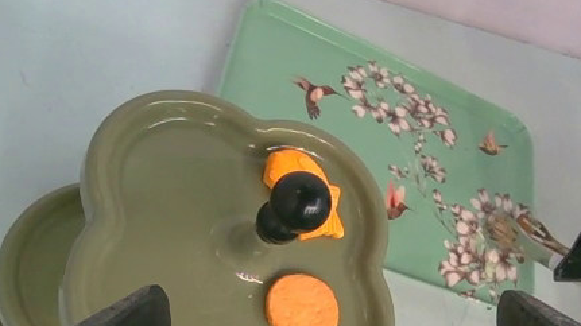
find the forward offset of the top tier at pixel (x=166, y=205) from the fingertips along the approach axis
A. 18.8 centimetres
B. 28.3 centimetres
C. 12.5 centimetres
C

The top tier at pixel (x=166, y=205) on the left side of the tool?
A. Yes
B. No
A

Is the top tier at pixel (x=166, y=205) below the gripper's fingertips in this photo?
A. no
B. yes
A

